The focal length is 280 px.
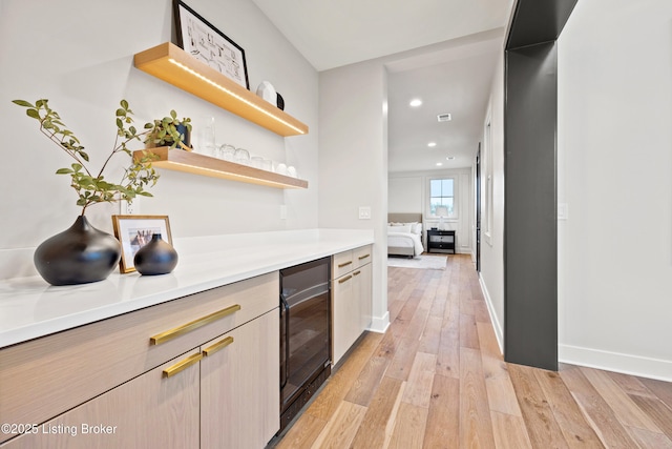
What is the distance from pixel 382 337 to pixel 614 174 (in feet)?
6.80

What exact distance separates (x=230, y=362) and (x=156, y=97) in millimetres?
1285

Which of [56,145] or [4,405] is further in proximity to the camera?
[56,145]

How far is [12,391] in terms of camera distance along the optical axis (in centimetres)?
52

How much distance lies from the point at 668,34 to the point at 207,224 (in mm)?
3111

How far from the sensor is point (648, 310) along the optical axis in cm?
188

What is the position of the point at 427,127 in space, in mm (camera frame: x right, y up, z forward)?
(1536, 1615, 4758)

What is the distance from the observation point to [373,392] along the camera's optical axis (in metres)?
1.70

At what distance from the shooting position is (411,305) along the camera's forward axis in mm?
3414

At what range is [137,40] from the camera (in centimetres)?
130

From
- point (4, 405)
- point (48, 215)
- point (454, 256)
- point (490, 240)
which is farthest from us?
point (454, 256)

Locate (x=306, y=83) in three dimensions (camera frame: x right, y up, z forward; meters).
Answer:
(-0.28, 1.31, 2.65)

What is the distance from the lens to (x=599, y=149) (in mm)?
1955

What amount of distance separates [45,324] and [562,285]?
8.79 feet

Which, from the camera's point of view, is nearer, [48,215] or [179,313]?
[179,313]

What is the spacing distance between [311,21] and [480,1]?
119cm

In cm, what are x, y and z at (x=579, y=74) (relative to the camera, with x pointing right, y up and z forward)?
(171, 106, 200)

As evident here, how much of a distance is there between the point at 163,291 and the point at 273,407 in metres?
0.78

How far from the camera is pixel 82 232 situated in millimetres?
851

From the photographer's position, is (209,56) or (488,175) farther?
(488,175)

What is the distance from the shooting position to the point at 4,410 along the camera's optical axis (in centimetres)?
51

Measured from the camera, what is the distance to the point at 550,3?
1585mm

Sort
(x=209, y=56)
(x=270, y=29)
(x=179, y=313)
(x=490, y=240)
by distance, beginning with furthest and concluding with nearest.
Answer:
(x=490, y=240)
(x=270, y=29)
(x=209, y=56)
(x=179, y=313)
